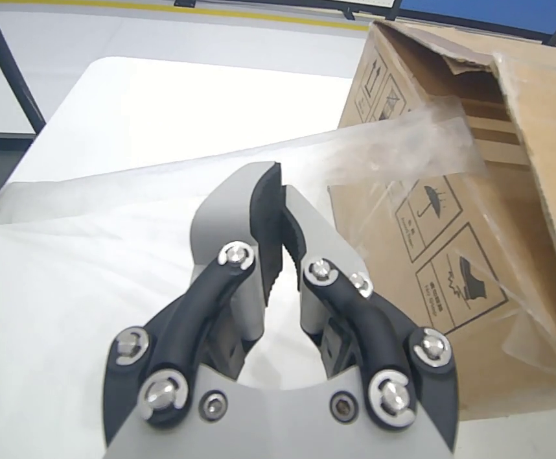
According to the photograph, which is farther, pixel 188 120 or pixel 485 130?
pixel 188 120

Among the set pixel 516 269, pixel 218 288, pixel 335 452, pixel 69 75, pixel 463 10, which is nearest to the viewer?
pixel 335 452

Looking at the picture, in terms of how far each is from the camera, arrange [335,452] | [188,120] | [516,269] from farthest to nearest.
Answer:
[188,120] → [516,269] → [335,452]

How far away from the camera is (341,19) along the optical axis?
2.016 meters

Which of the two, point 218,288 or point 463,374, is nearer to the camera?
point 218,288

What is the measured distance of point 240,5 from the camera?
1.926 meters

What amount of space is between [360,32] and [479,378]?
2359mm

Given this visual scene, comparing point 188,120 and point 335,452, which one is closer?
point 335,452

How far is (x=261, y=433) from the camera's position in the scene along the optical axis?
2.31 inches

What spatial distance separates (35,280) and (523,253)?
1.014ft

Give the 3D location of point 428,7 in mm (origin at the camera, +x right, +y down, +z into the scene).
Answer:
(1105, -1615, 2023)

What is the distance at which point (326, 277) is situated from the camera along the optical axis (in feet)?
0.296

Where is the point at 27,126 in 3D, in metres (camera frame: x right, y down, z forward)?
(-0.959, -0.388, 1.102)

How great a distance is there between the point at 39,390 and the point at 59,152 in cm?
22.7

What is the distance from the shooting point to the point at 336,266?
95 millimetres

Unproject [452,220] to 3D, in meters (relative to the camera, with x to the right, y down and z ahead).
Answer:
(0.076, -0.004, 0.134)

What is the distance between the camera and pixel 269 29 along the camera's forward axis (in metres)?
1.810

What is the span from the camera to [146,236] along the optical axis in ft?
0.898

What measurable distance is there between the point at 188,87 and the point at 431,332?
1.371 feet

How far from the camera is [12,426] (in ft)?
0.634

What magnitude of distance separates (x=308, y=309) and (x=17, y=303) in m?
0.249

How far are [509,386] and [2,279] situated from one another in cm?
32.3

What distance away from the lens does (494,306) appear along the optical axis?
0.371 feet
